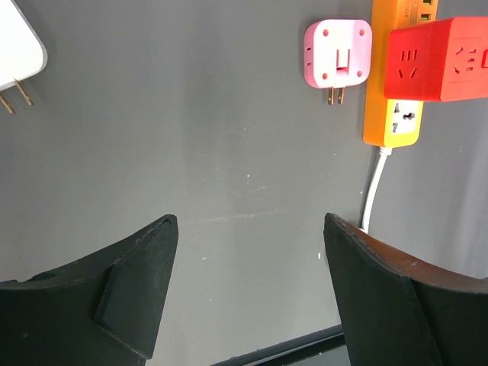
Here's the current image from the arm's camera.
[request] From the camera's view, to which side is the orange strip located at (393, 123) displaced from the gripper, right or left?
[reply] Right.
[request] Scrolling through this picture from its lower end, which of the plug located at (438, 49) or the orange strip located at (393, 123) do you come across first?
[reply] The orange strip.
